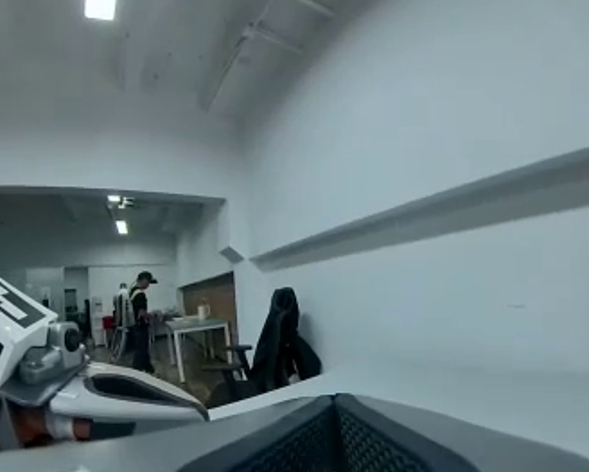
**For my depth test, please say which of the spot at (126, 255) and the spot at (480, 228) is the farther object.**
the spot at (126, 255)

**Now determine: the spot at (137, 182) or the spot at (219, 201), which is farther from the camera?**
the spot at (219, 201)

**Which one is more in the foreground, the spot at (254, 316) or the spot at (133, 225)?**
the spot at (254, 316)

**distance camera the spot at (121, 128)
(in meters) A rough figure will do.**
approximately 2.5 m

